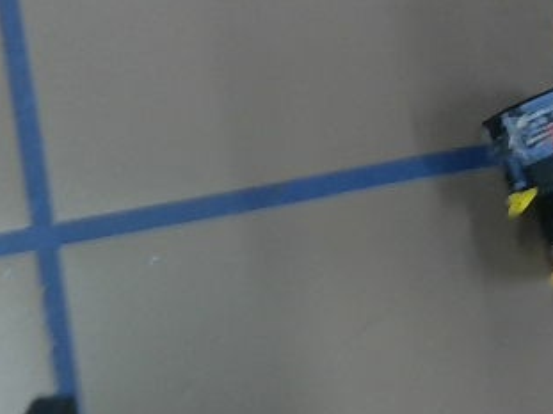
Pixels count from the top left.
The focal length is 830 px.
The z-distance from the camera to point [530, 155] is 337 millimeters.
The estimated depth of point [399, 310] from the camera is 359 millimeters.
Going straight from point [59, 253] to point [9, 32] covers 95 millimeters.
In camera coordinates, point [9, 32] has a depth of 348 millimeters.
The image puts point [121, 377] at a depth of 347 millimeters.
